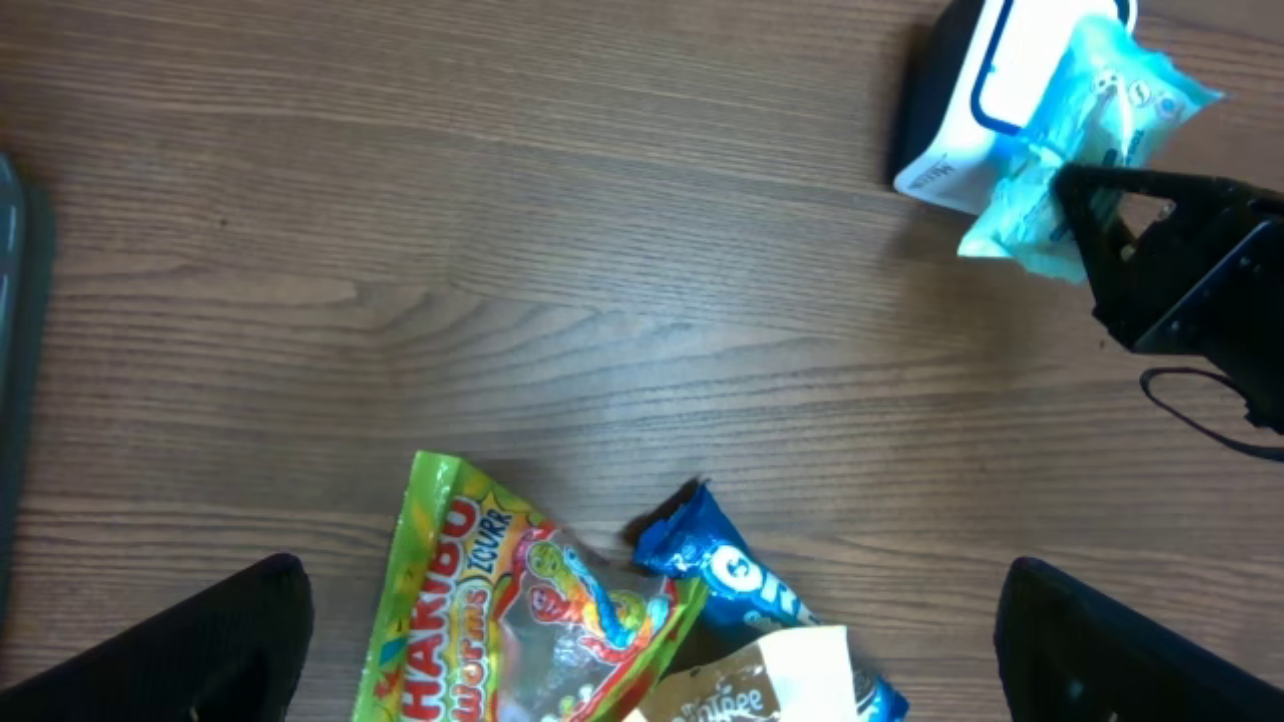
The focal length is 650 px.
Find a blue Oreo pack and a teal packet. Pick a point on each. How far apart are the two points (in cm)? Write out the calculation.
Blue Oreo pack: at (693, 544), depth: about 34.9 cm
Teal packet: at (1120, 99), depth: about 30.5 cm
Gap across the image: about 29.9 cm
Depth gap = 34.9 - 30.5 = 4.4 cm
Total distance = sqrt(gap across the image^2 + depth gap^2) = sqrt(29.9^2 + 4.4^2) = 30.2 cm
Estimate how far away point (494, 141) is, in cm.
37.0
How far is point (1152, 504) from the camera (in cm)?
44.2
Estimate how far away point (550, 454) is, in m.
0.37
